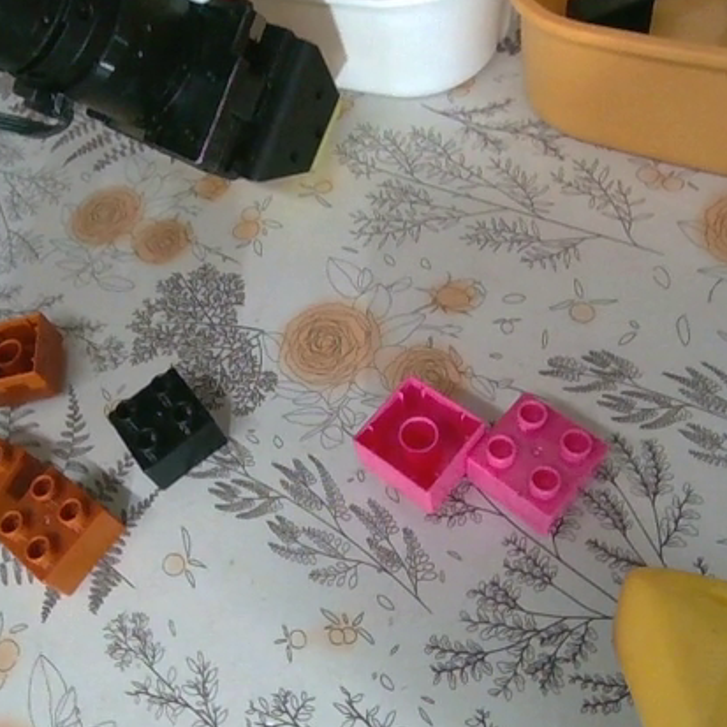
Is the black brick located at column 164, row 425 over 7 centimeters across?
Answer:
No
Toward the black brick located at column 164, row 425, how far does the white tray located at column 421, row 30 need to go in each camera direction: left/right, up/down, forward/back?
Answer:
Left: 10.5 centimeters / down: 16.9 centimeters / back: 4.9 centimeters
